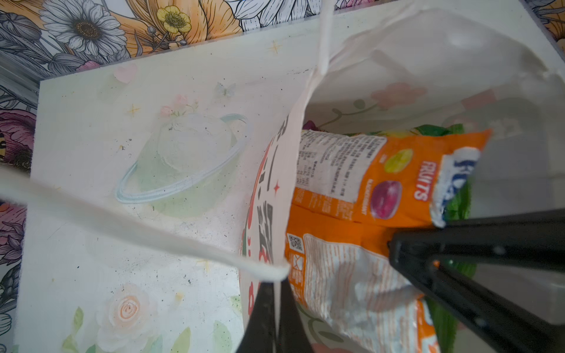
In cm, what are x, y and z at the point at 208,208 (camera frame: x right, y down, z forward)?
(-12.1, 6.3, 35.6)

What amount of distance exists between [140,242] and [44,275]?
164 millimetres

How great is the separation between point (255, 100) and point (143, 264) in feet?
1.13

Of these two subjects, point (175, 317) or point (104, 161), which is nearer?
point (175, 317)

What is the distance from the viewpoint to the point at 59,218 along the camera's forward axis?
35.8 centimetres

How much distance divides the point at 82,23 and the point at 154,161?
0.29 m

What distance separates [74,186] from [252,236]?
1.432ft

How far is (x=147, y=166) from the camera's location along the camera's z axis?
38.0 cm

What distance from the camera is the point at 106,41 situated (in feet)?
1.41

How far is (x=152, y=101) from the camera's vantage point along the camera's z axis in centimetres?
41.8

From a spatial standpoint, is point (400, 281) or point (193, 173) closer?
point (400, 281)

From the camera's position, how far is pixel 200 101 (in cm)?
41.5

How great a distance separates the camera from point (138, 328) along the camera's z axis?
31.0 centimetres

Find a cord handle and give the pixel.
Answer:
[122,223]

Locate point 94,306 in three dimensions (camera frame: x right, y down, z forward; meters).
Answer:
(-0.293, 0.206, 0.320)

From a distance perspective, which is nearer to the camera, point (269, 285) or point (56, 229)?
point (269, 285)

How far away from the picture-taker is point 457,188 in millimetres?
103

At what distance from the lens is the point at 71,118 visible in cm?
41.3
